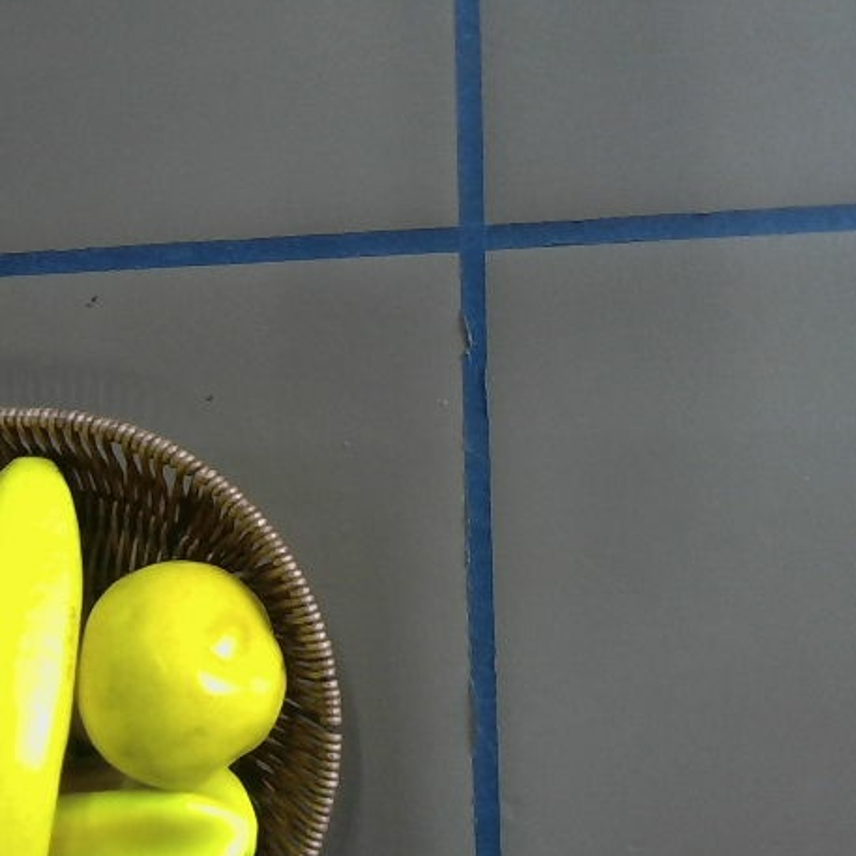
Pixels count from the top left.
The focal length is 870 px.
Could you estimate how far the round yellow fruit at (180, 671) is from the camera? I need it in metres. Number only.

0.283

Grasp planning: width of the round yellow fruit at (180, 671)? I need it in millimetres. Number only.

70

